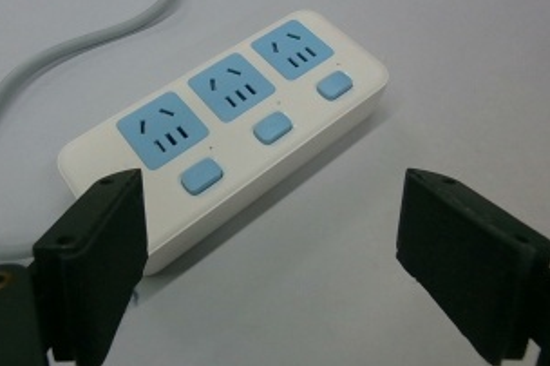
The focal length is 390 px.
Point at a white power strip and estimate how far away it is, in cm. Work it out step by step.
Pixel: (219, 134)
Edge pixels: (188, 74), (270, 187)
Apparent size = √((270 - 188)² + (187 - 74)²) = 140 px
True size ≈ 7.2 cm
Depth = focal length · true size / apparent size = 390 · 7.2 / 140 = 20.1 cm
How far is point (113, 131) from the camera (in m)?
0.190
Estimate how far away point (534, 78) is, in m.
0.250
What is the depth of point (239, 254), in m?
0.192
